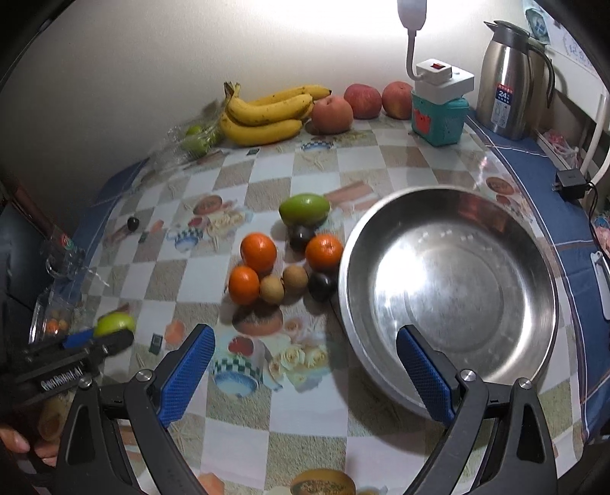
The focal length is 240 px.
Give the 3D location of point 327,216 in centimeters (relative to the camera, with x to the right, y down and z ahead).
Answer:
(2.8, -5.3, 27.0)

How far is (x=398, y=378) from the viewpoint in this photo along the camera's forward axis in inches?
6.17

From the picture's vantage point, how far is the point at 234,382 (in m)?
0.192

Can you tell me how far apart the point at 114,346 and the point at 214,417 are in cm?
11.3

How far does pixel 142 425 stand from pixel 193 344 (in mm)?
49

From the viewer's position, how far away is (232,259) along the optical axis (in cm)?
26.6

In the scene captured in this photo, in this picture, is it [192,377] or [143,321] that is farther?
[143,321]

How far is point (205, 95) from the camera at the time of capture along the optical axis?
0.416 meters

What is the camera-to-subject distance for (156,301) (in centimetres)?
25.9

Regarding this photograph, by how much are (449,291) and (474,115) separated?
1.549ft

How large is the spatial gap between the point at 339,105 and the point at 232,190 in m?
0.224

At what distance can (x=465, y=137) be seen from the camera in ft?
1.014

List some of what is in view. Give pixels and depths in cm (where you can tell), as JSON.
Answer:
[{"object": "lamp", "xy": [439, 110], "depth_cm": 24.7}, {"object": "steel thermos", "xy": [507, 76]}, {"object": "steel bowl", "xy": [534, 305]}]

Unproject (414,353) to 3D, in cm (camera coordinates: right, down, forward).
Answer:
(4.8, 3.9, 8.7)

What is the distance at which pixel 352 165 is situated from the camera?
1.005 ft

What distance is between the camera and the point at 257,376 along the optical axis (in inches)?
7.57

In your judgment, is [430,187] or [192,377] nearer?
[192,377]

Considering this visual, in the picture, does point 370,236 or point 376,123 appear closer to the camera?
point 370,236
